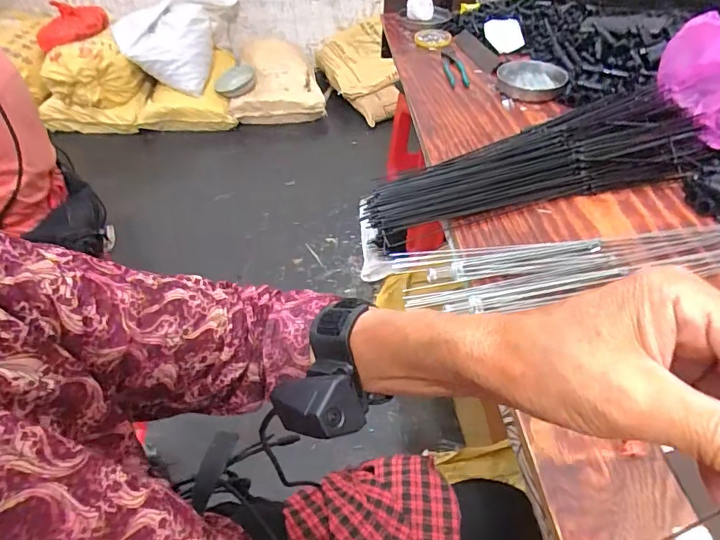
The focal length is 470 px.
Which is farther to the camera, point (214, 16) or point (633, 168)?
point (214, 16)

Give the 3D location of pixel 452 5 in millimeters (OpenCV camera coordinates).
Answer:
(246, -699, 1243)

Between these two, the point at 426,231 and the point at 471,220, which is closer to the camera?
the point at 471,220

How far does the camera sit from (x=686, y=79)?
0.77 meters

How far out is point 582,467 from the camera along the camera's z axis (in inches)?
16.15

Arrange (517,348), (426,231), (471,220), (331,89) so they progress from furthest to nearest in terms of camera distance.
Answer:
1. (331,89)
2. (426,231)
3. (471,220)
4. (517,348)

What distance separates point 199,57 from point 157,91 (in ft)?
0.84

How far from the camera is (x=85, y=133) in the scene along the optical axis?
2.17 meters

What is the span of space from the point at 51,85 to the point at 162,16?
0.59 meters

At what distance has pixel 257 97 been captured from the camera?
219.5 centimetres

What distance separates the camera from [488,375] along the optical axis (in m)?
0.21

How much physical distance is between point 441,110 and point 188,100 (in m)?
1.68

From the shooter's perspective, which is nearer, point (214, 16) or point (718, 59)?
point (718, 59)

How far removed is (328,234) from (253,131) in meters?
0.88

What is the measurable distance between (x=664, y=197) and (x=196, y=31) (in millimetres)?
1948

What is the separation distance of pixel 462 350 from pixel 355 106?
228.4 centimetres

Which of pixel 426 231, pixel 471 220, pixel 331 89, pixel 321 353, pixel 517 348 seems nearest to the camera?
pixel 517 348

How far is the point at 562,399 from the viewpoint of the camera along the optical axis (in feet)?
0.60

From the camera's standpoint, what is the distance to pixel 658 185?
693mm

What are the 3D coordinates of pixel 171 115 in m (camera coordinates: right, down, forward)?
(-0.857, -0.700, 2.136)

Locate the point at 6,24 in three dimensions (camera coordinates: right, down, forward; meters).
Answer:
(-1.612, -1.120, 2.141)

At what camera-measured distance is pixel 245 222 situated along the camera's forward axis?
2.19 metres

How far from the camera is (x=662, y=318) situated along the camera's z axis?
0.585 ft
